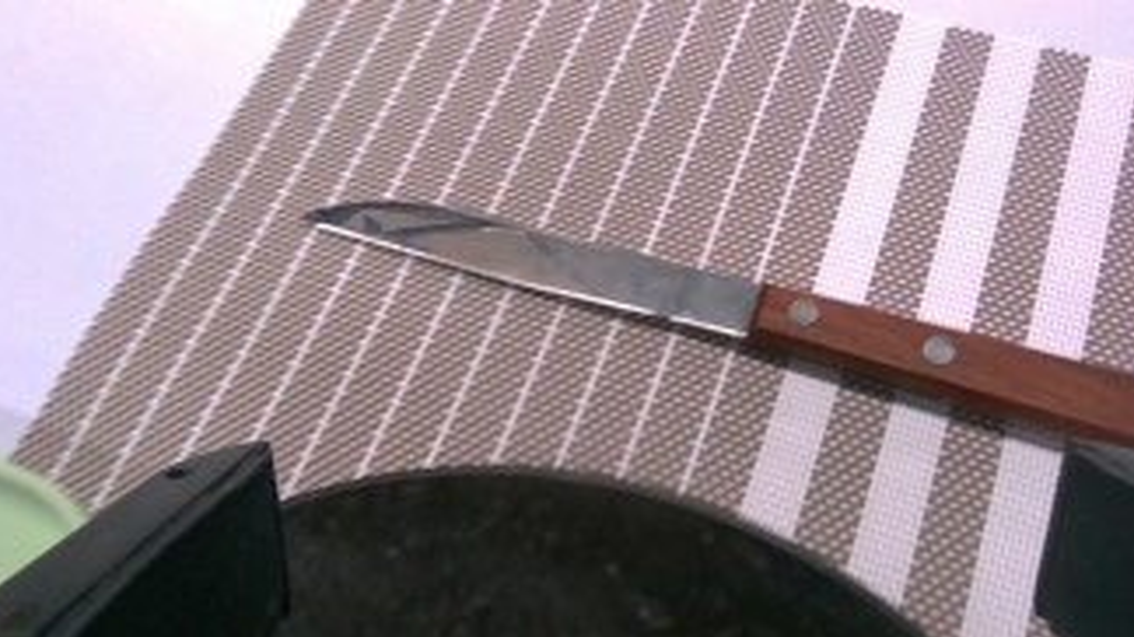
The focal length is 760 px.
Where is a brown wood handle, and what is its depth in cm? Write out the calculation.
Pixel: (1097, 404)
Endpoints: (1005, 414), (1022, 346)
Size in pixels = sqrt((1022 - 1005)**2 + (414 - 346)**2) = 70 px
Real size ~ 1.4 cm
Depth = focal length * real size / size in pixels = 760 * 1.4 / 70 = 15.2 cm
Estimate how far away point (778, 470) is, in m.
0.154
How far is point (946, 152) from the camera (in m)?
0.177
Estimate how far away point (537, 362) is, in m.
0.165
